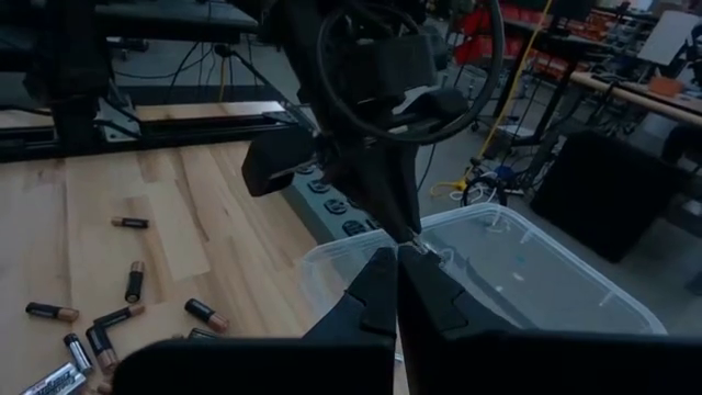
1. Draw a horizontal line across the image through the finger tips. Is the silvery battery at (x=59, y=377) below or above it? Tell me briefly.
In the image, the silvery battery at (x=59, y=377) is below the finger tips.
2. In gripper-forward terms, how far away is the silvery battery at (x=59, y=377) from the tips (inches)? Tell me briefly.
I'd say 4.9 inches.
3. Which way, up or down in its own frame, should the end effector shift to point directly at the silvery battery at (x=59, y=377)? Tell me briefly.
It's down.
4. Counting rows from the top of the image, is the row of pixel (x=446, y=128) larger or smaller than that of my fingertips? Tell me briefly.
The row number is smaller for pixel (x=446, y=128).
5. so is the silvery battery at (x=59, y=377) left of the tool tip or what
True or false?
True.
